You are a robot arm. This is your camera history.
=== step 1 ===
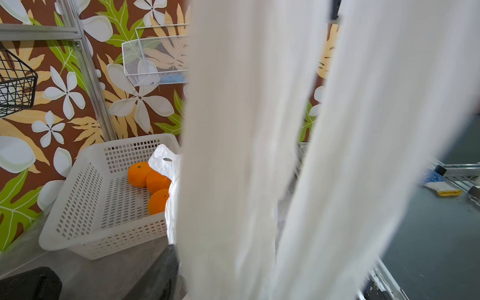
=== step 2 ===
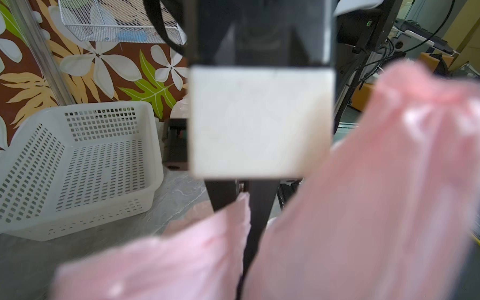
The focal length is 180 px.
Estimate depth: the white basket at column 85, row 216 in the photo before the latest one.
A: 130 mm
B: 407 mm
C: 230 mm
B
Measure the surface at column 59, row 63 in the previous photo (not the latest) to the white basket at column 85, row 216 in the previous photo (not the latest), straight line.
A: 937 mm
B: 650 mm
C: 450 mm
C
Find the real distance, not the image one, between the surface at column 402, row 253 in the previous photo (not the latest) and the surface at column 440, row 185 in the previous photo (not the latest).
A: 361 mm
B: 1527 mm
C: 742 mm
A
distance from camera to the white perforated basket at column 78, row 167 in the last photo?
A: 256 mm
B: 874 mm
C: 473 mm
C
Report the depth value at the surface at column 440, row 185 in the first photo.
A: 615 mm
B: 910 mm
A
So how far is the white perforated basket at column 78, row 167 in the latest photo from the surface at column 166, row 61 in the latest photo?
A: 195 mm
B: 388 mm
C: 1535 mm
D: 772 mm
B
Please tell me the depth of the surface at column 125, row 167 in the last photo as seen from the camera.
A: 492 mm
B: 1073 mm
A
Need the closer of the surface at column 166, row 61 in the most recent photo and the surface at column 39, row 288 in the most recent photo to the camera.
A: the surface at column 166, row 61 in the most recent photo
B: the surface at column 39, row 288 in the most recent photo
B
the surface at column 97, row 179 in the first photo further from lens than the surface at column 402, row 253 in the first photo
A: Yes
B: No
A
